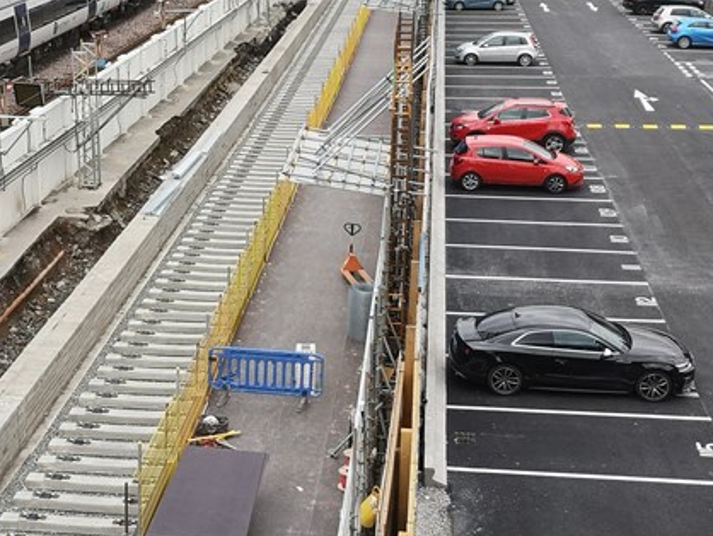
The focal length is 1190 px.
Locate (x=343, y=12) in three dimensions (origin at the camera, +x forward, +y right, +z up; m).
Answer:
(49.75, -0.53, 10.71)

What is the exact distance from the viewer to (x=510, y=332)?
691 inches

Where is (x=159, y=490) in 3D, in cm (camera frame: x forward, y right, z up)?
(1362, -225, -254)

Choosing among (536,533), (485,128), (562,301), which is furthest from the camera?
(485,128)

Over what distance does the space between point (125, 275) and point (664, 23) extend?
31339 millimetres

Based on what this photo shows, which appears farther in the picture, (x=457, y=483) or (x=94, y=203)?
(x=94, y=203)

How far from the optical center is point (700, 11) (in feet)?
149

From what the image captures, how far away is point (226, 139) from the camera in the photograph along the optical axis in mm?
28629

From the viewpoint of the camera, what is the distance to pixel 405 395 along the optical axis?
51.6ft

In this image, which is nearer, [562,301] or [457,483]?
[457,483]

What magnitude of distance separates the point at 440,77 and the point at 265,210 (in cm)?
1355

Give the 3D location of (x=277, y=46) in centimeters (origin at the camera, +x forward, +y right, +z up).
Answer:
(3945, -264, 737)

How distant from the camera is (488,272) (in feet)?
72.0

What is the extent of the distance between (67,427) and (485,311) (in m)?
7.55

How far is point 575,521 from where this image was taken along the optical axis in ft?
47.7

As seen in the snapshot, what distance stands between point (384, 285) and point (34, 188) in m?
7.94

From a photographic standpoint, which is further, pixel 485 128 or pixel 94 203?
pixel 485 128

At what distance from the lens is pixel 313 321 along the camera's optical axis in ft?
62.0

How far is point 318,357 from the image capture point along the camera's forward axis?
1624 cm

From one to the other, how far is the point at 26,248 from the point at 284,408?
7249 millimetres

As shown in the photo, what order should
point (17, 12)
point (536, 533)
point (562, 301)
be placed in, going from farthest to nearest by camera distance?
point (17, 12), point (562, 301), point (536, 533)

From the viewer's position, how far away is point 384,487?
13125mm

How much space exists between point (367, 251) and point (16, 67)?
19.8 meters
